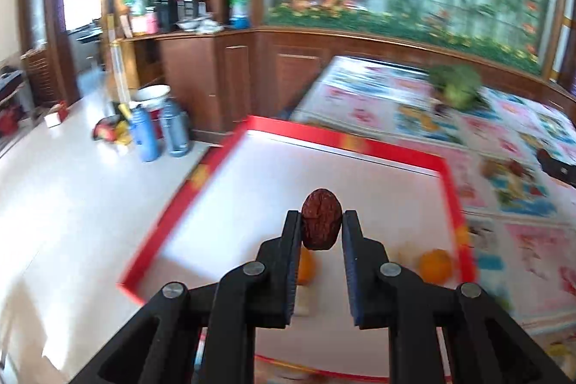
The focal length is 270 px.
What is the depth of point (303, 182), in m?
0.276
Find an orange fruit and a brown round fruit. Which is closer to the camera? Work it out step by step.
Orange fruit: pixel (436, 270), depth: about 17.6 cm
Brown round fruit: pixel (321, 211), depth: about 10.9 cm
Depths: 10.9 < 17.6
Closer: brown round fruit
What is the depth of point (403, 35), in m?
1.251
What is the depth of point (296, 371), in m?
0.129
